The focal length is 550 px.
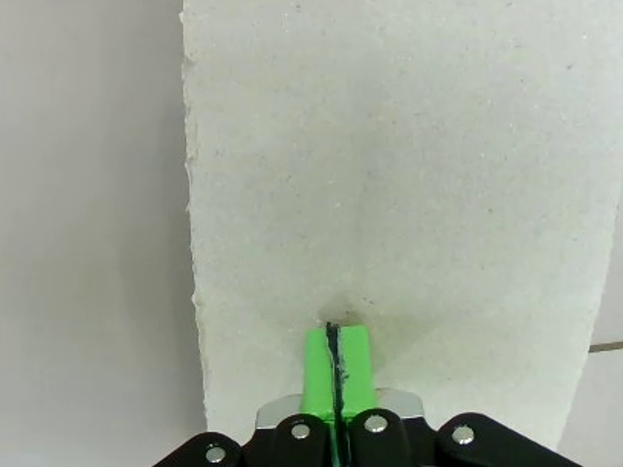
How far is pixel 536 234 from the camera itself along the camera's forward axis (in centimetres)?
13.8

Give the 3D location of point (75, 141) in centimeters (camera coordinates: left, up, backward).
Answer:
(11.2, 4.3, -24.3)

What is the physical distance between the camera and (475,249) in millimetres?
140

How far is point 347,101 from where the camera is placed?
0.13 metres

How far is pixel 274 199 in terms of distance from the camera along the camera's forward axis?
134 millimetres

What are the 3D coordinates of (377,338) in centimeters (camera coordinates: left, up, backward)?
(-1.8, -2.8, -14.8)

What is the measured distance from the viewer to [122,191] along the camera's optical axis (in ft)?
0.83

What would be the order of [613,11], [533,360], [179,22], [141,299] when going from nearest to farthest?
[613,11]
[533,360]
[179,22]
[141,299]

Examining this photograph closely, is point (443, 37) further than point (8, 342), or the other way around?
point (8, 342)

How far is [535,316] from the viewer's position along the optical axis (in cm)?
14.7

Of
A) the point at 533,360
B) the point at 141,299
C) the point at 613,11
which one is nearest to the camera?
the point at 613,11

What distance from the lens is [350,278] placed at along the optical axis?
0.465 feet

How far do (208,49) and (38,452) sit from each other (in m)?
0.32

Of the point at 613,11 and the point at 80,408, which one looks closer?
the point at 613,11

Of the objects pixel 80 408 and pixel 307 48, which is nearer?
pixel 307 48

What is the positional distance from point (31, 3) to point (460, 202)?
8.36 inches

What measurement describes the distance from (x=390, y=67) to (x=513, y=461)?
0.09 m

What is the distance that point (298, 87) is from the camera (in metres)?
0.12

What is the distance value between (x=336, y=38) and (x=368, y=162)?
0.03 m

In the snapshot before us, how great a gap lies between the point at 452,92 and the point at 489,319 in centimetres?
6.3

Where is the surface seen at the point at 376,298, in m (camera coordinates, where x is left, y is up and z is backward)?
(-0.017, -0.017, -0.144)

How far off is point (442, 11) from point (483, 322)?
0.08 meters

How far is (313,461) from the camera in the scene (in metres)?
0.09
